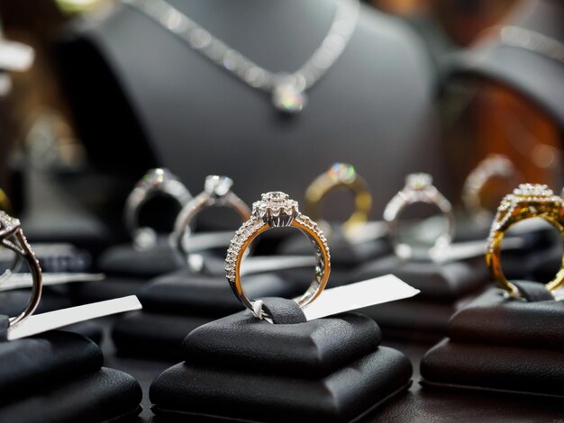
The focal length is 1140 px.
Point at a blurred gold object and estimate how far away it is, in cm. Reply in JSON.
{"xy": [340, 181], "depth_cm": 36.2}
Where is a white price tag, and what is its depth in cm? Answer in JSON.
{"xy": [72, 316], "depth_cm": 23.6}
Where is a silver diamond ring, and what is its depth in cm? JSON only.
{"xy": [267, 220], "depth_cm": 25.5}
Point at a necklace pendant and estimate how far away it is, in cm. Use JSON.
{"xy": [288, 98], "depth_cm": 41.8}
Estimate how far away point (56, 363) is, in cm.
22.8
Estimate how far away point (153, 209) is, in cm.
39.5
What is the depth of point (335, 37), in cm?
45.5
